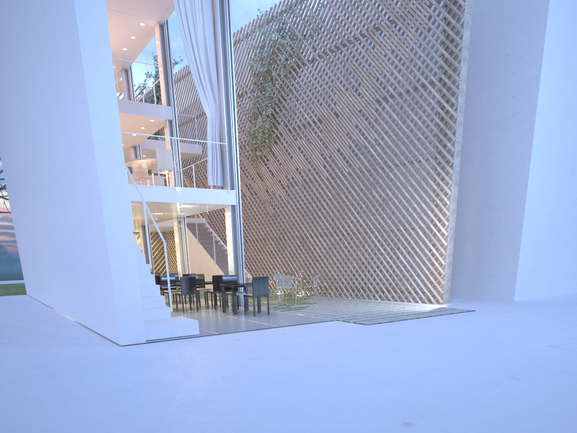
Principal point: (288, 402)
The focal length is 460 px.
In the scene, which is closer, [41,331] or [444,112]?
[41,331]

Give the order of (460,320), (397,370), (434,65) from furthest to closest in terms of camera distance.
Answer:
(434,65)
(460,320)
(397,370)

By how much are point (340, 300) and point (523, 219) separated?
2.44 m

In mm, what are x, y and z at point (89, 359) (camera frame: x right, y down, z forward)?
(-1318, -285, 3067)

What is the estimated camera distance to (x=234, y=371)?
264 cm

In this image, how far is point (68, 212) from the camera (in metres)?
4.25

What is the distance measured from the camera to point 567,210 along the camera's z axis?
6.15 m

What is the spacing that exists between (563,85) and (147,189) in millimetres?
5007

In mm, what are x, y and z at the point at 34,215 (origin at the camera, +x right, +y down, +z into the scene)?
(-3460, -2555, 6306)

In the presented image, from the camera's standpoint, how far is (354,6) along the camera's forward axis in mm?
5780

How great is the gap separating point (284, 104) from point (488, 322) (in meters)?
5.11

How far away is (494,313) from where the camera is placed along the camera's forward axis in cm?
478

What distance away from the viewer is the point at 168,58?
655cm

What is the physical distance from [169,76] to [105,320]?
489 cm

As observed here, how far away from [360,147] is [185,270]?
3173mm

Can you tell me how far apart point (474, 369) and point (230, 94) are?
4679 mm

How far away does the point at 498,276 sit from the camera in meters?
6.09

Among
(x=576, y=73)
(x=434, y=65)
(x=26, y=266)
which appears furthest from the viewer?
(x=26, y=266)

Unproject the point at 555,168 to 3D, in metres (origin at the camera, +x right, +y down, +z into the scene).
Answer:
(3.34, -2.93, 5.78)

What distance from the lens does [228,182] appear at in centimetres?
554

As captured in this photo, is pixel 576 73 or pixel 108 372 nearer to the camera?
pixel 108 372

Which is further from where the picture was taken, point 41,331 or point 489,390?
point 41,331

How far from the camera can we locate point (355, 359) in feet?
9.42
